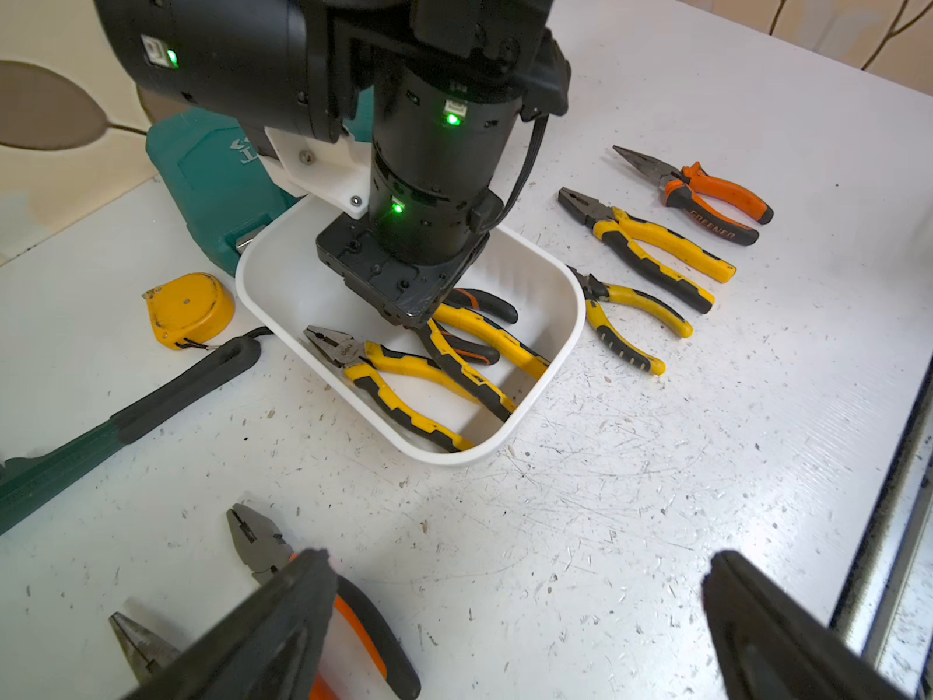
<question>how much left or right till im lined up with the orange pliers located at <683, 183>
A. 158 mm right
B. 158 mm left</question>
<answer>A.</answer>
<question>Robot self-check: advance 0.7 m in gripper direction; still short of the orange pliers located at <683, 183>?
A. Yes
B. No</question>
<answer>B.</answer>
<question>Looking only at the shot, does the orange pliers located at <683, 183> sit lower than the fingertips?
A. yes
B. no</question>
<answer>B.</answer>
